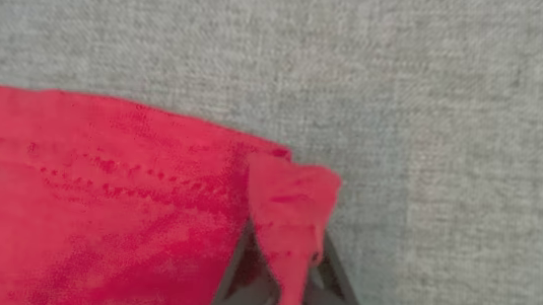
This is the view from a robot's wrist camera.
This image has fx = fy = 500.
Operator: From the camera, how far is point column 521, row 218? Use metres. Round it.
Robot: 0.11 m
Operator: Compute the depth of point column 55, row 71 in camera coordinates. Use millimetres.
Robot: 128 mm
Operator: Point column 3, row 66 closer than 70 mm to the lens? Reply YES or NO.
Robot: NO
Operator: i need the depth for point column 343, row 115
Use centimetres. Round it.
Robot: 12 cm
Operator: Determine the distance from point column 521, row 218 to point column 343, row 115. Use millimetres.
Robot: 46 mm
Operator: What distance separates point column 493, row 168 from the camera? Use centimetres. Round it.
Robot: 11 cm
